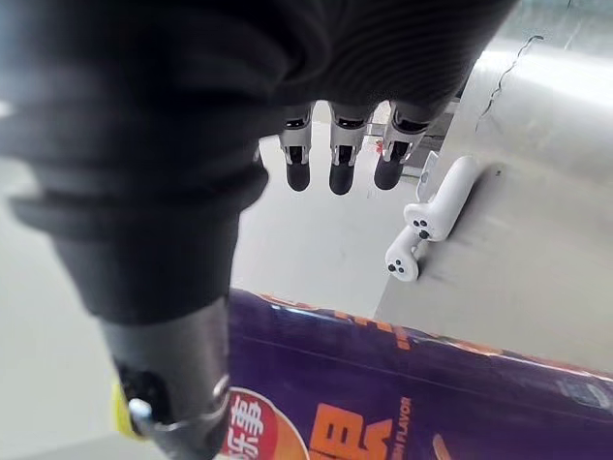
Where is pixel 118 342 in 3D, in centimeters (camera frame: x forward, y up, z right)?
(6.5, -2.6, -4.3)

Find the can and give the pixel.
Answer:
[431, 383]

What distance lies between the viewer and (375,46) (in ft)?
0.210

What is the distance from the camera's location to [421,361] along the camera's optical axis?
0.116 metres

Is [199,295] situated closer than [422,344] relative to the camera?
Yes

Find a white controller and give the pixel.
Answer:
(425, 225)

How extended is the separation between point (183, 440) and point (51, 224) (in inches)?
2.59

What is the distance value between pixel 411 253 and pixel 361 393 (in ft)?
1.566

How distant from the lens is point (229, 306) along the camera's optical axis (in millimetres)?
123

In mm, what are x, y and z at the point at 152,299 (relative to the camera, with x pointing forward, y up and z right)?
(60, -15, -32)

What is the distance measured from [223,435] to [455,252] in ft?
1.458

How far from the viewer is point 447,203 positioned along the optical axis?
0.445m

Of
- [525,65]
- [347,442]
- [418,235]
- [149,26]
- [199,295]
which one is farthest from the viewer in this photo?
[418,235]

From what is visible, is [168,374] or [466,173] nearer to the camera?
[168,374]

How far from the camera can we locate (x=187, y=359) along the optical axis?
69 millimetres

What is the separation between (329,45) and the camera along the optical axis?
0.060 metres

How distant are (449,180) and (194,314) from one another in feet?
1.504

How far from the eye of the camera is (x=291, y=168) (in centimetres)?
18.8

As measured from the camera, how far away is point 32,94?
0.041 m
